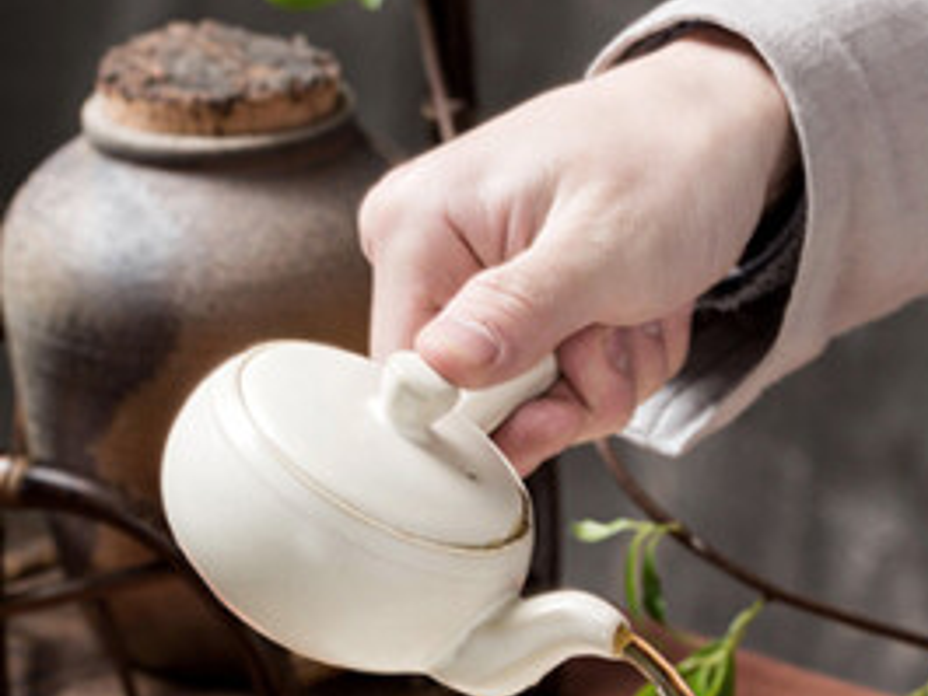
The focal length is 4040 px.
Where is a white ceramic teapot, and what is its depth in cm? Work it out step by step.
Pixel: (372, 519)
Endpoints: (187, 400), (607, 655)
Size in pixels = √((607 - 187)² + (655 - 400)²) = 491 px
Physical size ≈ 10.9 cm
Distance from the camera = focal length × physical size / size in pixels = 4040 × 10.9 / 491 = 89.7 cm
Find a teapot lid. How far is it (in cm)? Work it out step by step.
Pixel: (379, 442)
Endpoints: (236, 368), (527, 522)
Size in pixels = √((527 - 236)² + (522 - 368)²) = 329 px
Physical size ≈ 7.3 cm
Distance from the camera = focal length × physical size / size in pixels = 4040 × 7.3 / 329 = 89.6 cm
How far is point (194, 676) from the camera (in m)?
1.42
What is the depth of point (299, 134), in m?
1.37
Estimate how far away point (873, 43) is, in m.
1.13
